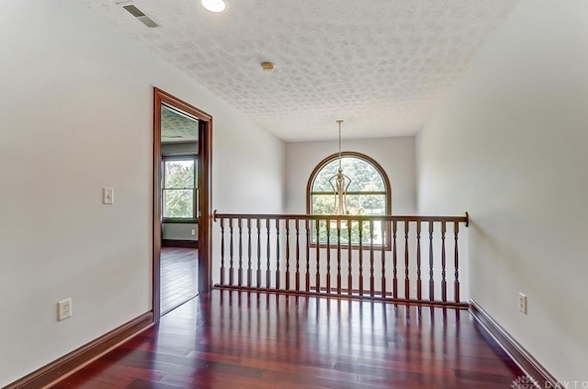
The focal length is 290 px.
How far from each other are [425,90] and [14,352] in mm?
3932

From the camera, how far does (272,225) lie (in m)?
5.23

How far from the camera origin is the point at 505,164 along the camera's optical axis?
6.46ft

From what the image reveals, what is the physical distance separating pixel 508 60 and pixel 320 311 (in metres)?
2.45

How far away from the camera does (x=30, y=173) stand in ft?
5.34

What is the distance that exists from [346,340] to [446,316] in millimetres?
1074

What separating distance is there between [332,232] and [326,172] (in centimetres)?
129

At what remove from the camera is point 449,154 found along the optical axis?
131 inches

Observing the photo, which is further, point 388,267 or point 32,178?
point 388,267

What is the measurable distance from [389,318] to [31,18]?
3187mm

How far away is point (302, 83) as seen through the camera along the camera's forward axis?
3.10 meters

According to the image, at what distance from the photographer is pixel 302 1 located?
5.90 feet

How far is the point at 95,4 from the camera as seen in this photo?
1.89 m

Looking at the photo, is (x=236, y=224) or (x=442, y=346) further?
(x=236, y=224)

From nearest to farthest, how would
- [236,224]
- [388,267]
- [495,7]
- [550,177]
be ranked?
[550,177] → [495,7] → [236,224] → [388,267]

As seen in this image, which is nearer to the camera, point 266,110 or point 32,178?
point 32,178

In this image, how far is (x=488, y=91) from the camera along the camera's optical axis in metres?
2.24

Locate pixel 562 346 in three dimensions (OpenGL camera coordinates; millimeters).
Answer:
(1350, -765, -1429)

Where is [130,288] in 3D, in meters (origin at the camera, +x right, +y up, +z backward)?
(-1.26, -0.73, -2.31)

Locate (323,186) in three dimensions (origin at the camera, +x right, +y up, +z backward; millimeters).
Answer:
(634, 181, -6196)

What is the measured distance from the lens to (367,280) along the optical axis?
5.88 m

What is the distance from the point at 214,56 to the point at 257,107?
141cm

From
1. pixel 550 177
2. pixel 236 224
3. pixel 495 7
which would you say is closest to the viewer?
pixel 550 177
